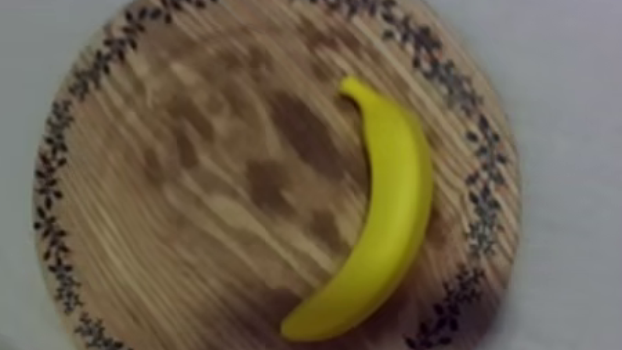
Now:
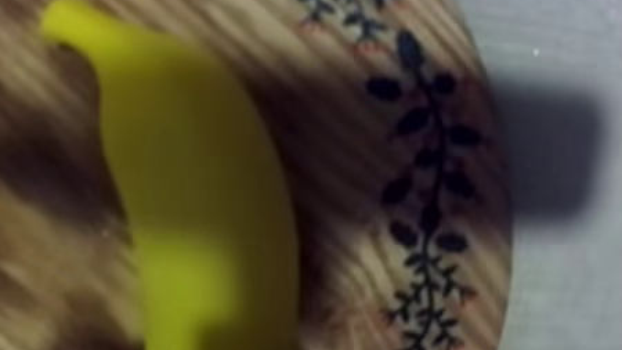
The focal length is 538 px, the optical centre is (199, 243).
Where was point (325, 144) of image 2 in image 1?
[447, 150]
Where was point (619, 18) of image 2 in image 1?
[570, 115]
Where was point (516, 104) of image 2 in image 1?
[522, 146]
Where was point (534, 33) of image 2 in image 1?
[531, 119]
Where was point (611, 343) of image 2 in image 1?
[571, 267]
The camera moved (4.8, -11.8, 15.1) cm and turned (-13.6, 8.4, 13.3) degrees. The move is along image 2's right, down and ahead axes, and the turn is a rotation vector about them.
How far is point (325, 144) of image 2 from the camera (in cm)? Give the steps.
In image 1: (447, 150)
Lens distortion: too large to triangulate
Depth by eye ≈ 10.9 cm
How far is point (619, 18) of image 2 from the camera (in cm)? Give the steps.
In image 1: (570, 115)
Lens distortion: too large to triangulate
Depth by eye ≈ 8.5 cm
